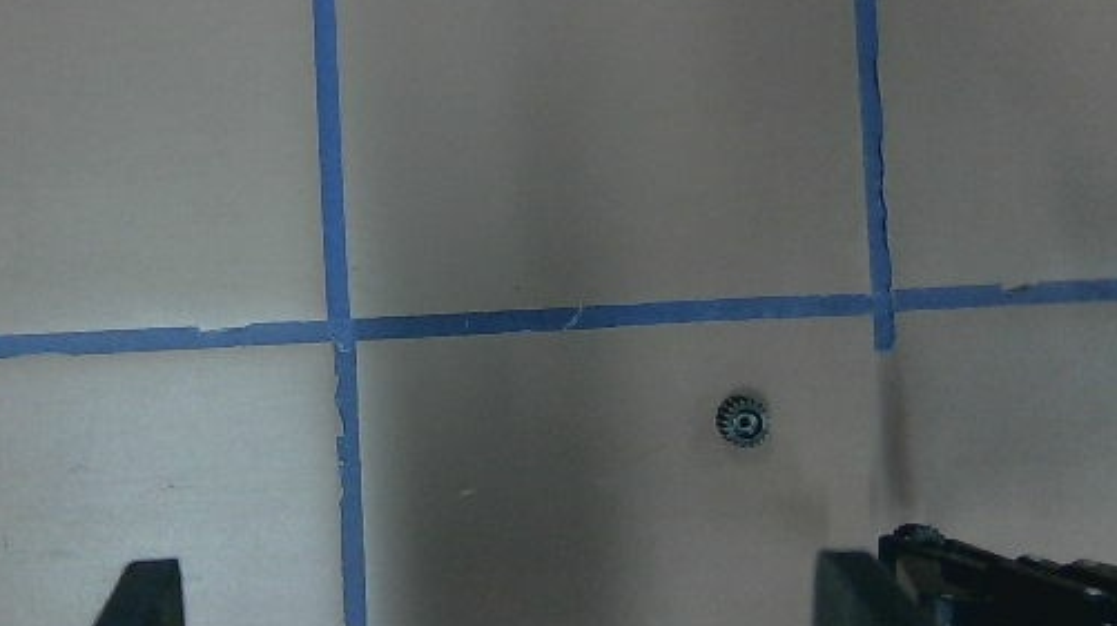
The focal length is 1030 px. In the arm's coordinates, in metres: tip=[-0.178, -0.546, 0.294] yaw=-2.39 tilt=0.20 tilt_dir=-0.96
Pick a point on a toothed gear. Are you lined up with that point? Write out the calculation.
Toothed gear: at (741, 419)
Going straight down, the gripper lands at: (429, 391)
Gap right in the picture ≈ 0.138 m
Gap up in the picture ≈ -0.015 m
Picture right, in the arm's axes = (cos(yaw), sin(yaw)) = (cos(-2.39), sin(-2.39)) = (-0.731, -0.683)
Picture up, in the arm's axes = (-sin(yaw), cos(yaw)) = (0.683, -0.731)
Move = gap right × picture right + gap up × picture up = 0.138 × (-0.731, -0.683) + (-0.015) × (0.683, -0.731) = (-0.111, -0.083) m
Target = tip + move = (-0.178, -0.546) + (-0.111, -0.083) = (-0.289, -0.629) m
Length of the move = √((-0.111)² + (-0.083)²) = 0.139 m
Lined up (within 0.02 m)? 0.139 ≥ 0.02, so no
